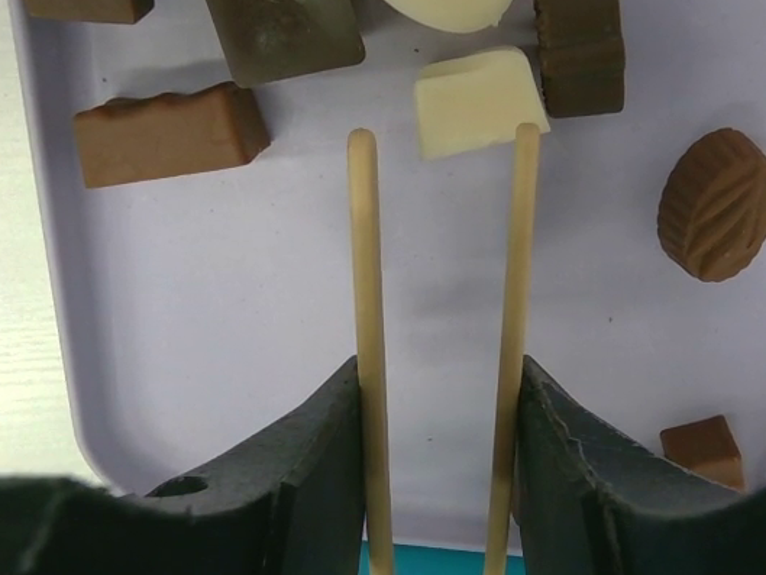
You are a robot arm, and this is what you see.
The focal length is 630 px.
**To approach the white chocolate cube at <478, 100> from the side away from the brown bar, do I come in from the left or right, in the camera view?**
right

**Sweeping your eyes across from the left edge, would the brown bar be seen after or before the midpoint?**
before

